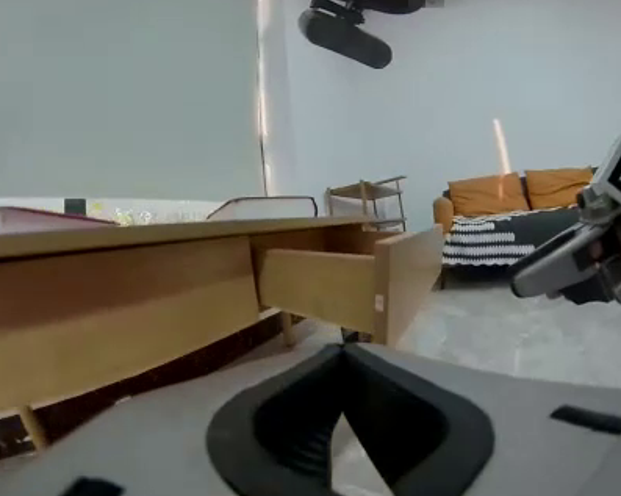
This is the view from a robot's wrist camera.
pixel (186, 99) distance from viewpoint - 89.7 cm
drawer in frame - yes
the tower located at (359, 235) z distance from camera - not visible
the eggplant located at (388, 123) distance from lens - no eggplant in this image
